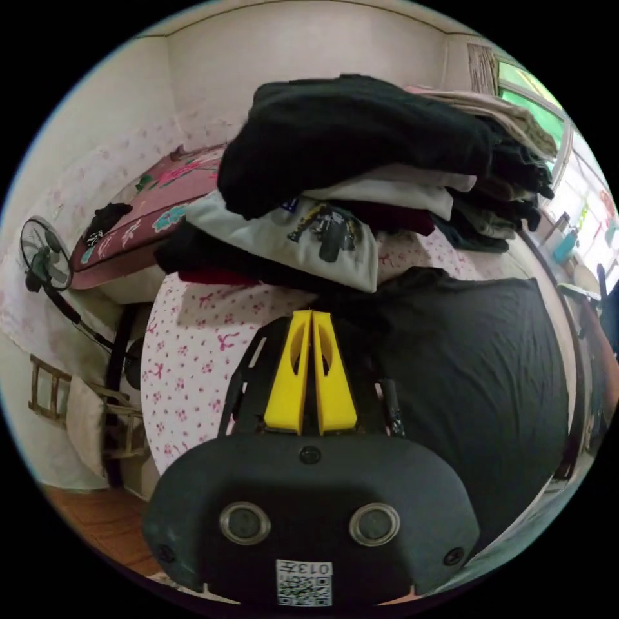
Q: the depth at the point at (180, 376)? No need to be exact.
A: 20 centimeters.
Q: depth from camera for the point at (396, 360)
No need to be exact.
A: 21 centimeters.
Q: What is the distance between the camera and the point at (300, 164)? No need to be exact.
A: 10 centimeters.
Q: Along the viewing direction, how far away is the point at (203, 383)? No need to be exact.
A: 20 centimeters.
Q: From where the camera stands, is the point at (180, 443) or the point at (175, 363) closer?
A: The point at (180, 443).
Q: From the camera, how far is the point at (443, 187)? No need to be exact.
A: 18 centimeters.
